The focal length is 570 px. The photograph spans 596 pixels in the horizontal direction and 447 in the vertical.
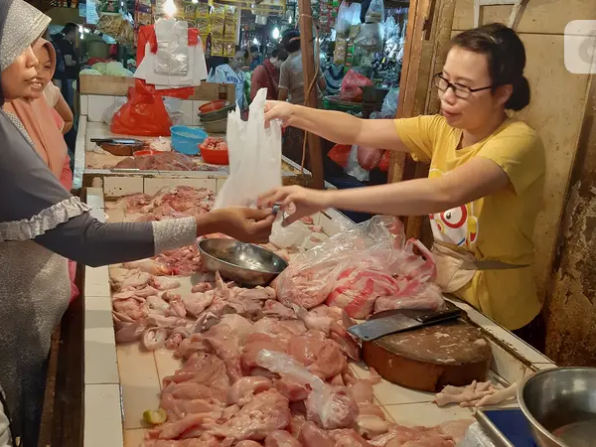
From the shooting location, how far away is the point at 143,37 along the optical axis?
7008 millimetres

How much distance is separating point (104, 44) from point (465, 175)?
10005 millimetres

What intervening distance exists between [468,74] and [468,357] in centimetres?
129

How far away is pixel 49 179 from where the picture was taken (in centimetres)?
212

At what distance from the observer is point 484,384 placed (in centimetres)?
246

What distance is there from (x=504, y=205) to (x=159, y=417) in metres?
1.84

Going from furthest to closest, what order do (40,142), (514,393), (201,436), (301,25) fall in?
(301,25)
(40,142)
(514,393)
(201,436)

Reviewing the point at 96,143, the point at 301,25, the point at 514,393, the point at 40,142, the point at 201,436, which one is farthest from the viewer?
the point at 96,143

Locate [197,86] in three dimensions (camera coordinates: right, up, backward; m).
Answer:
(-1.46, 1.98, -8.16)

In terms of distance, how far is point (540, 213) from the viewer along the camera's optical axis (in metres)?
3.59

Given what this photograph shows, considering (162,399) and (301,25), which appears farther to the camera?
(301,25)

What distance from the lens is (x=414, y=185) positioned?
2654mm

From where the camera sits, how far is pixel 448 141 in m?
3.09

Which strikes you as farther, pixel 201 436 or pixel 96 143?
pixel 96 143

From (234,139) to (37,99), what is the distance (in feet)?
5.25

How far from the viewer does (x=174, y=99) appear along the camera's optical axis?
8.49 meters

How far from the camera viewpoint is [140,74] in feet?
23.3

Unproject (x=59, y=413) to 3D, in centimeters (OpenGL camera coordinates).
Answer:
(-139, -111, -323)

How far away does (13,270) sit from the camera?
2255mm

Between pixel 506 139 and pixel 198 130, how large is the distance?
470 cm

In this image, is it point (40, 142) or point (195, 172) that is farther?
point (195, 172)

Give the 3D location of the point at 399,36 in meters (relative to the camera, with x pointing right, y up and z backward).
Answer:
(1.93, 3.57, -10.94)

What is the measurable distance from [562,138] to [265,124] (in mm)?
1785
